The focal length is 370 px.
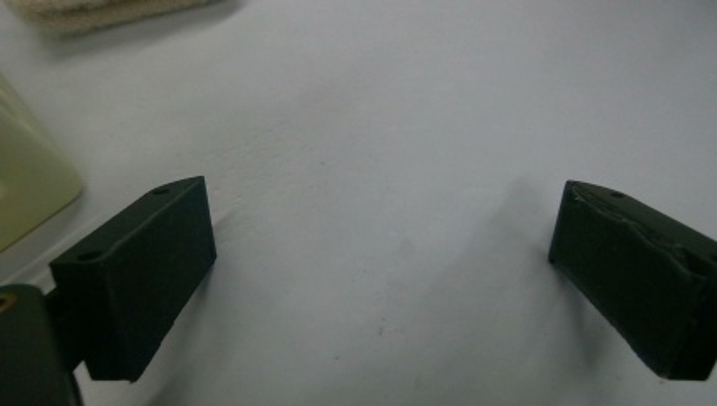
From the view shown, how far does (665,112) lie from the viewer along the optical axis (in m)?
0.124

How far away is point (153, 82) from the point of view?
0.121m

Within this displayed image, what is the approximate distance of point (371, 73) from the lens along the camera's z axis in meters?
0.125

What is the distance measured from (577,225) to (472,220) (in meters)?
0.028

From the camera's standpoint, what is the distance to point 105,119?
0.375ft

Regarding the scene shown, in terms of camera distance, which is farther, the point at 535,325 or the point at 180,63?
the point at 180,63

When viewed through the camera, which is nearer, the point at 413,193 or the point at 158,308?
the point at 158,308

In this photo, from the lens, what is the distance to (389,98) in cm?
12.1

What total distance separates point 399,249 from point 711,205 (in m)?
0.095

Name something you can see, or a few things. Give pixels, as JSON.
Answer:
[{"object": "mat", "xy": [95, 9]}]

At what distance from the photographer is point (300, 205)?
104 mm

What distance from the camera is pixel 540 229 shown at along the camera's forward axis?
10.3 cm

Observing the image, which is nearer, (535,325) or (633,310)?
(633,310)

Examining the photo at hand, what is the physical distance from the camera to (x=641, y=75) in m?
0.131

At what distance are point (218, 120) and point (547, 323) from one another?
11.0 cm

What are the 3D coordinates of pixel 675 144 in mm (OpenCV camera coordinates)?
(103, -19, 118)

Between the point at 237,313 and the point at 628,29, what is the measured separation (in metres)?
0.172

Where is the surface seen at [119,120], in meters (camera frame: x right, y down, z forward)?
(-0.075, -0.026, 0.114)
